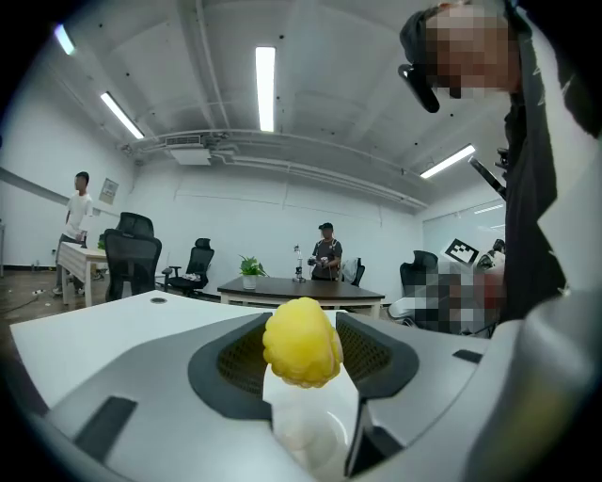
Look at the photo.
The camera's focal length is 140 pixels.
Prompt: Let me know the depth of the point at <340, 205>. (Unit: cm) Answer in a sentence.
Response: The camera's distance to the point at <340, 205> comes out to 308 cm.

Prompt: Where along the depth axis is the point at <176, 216>, counting from the camera in cm? Answer in a sentence.
Response: Measured from the camera, the point at <176, 216> is 246 cm away.

Prompt: Checking: how far is the point at <262, 227> from my camera right now in cm? Answer in a sentence.
Response: The distance from the camera to the point at <262, 227> is 276 cm.

Prompt: So how far away from us is the point at <188, 231> in this picture in cm? Answer in a sentence.
Response: From where the picture was taken, the point at <188, 231> is about 248 cm away.

Prompt: Depth estimate for the point at <353, 260>, please. (Unit: cm) Answer in a sentence.
Response: The camera sees the point at <353, 260> at a depth of 273 cm.

